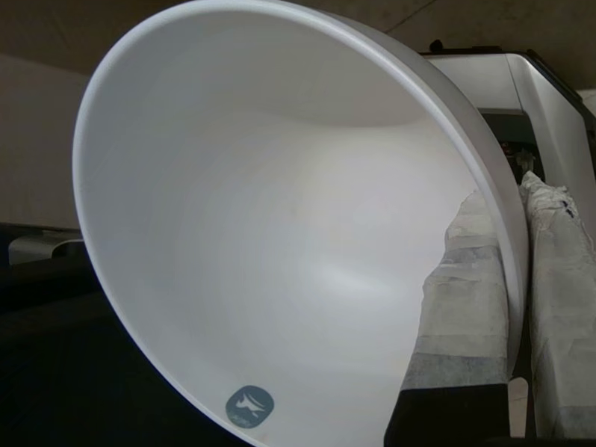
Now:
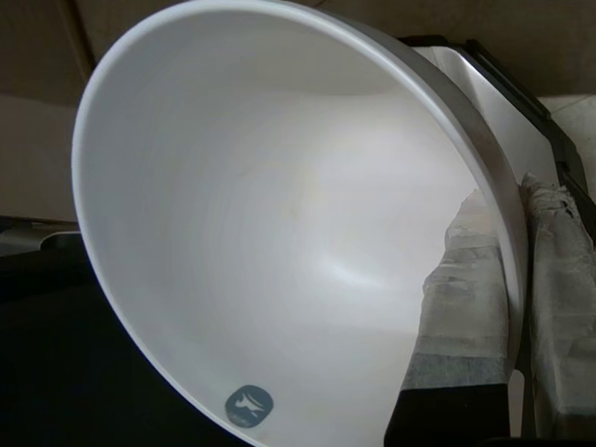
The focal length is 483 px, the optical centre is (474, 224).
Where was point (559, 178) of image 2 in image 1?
[589, 143]
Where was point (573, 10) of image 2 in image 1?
[594, 28]
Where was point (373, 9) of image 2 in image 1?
[443, 27]
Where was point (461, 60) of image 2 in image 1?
[526, 63]
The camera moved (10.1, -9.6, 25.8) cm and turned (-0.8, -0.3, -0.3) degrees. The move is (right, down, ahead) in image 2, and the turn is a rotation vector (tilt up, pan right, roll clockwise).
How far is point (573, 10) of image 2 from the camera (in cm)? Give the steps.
Match in image 1: (594, 28)
Lens distortion: small
Without the rotation = (594, 28) rotated by (0.8, 0.3, 0.3) degrees = (598, 20)
Parallax in x = 598 - 573 = 25 px
Pixels from centre = 598 - 474 = 124 px
Depth = (focal length * move right - pixels from centre * move ahead) / parallax = (483 * 10.1 - 124 * 25.8) / 25 = (4878.3 - 3199.2) / 25 = 1679.1 / 25 = 67.2 cm
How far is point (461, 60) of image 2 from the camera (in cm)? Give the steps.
Match in image 1: (526, 63)
Lens distortion: small
Without the rotation = (526, 63) rotated by (0.8, 0.3, 0.3) degrees = (530, 56)
Parallax in x = 530 - 461 = 69 px
Pixels from centre = 530 - 474 = 56 px
Depth = (focal length * move right - pixels from centre * move ahead) / parallax = (483 * 10.1 - 56 * 25.8) / 69 = (4878.3 - 1444.8) / 69 = 3433.5 / 69 = 49.8 cm
